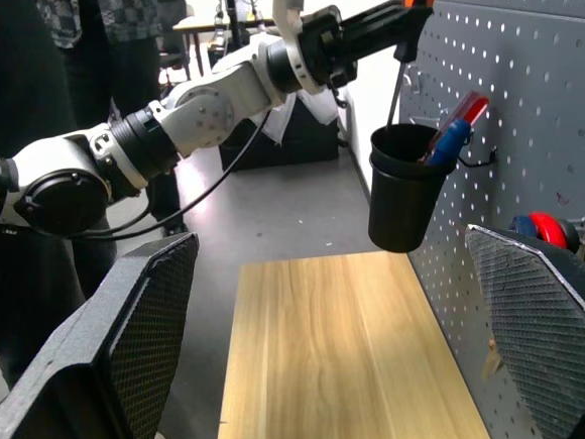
[request] Can you tell how far point column 457, row 424 is from the camera (cm)? Return JSON.
[reply] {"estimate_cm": 41.4}
[request] What's the range from the camera to point column 315, row 363 (cm)? Return JSON.
[reply] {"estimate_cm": 50.3}
[request] how far away is point column 451, row 251 from the camera in this shot
I need it in cm. Return JSON.
[reply] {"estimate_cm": 46.7}
[request] Who's closer to the camera, point column 80, row 324 or point column 458, row 391? Return JSON.
[reply] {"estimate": "point column 80, row 324"}
[request] distance from camera to point column 438, row 418 (cm)? Return JSON.
[reply] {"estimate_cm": 42.2}
[request] Does point column 449, row 272 lie beyond 24 cm of the camera? Return JSON.
[reply] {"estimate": true}
